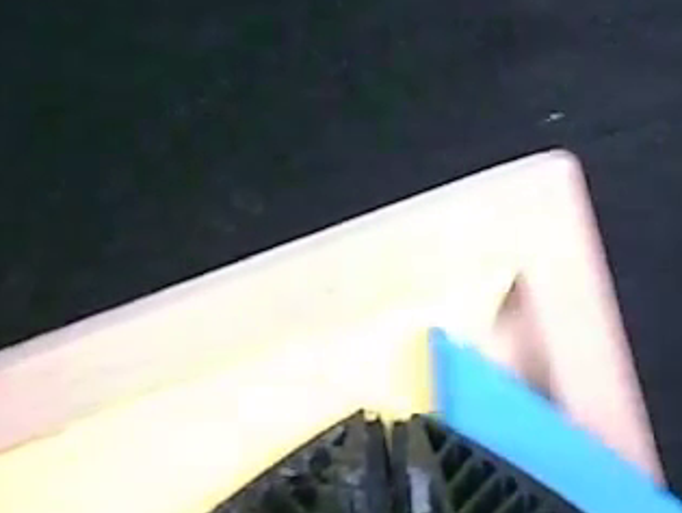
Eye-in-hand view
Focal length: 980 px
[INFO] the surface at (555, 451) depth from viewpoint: 12.7 cm
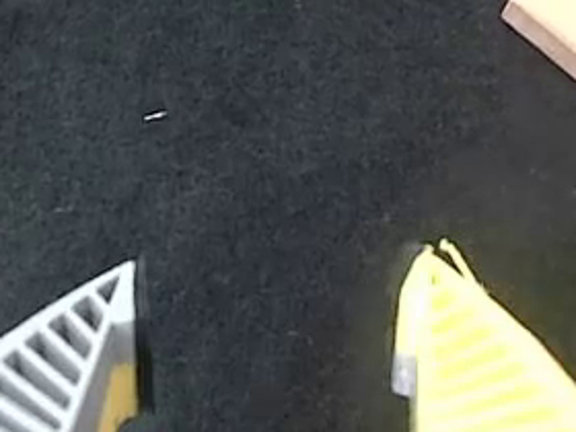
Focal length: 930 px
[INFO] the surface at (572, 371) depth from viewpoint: 18.1 cm
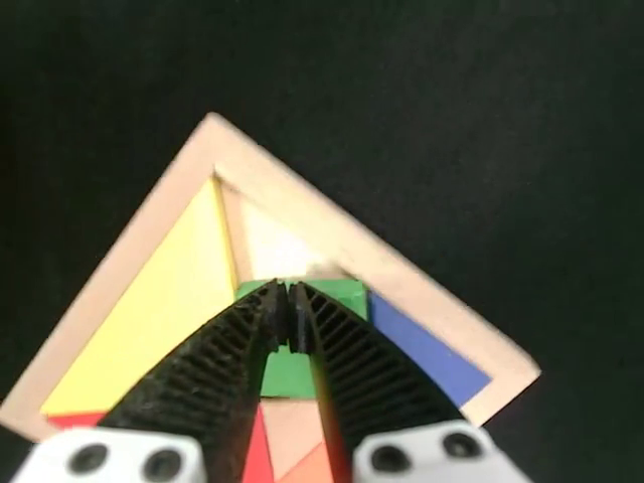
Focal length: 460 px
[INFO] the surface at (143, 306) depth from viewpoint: 13.9 cm
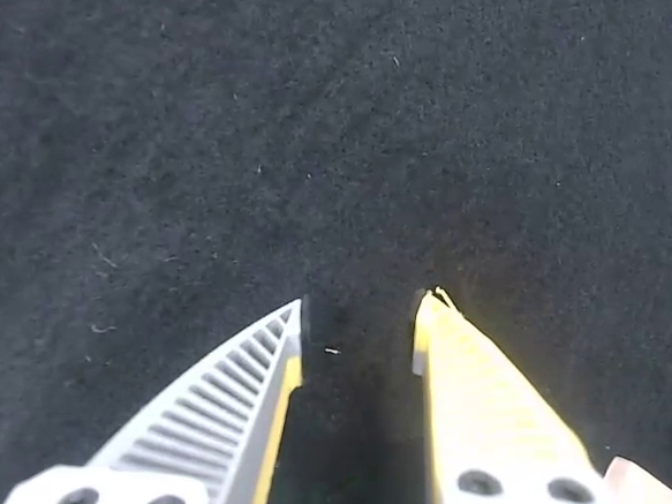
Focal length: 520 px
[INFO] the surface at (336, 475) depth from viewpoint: 15.1 cm
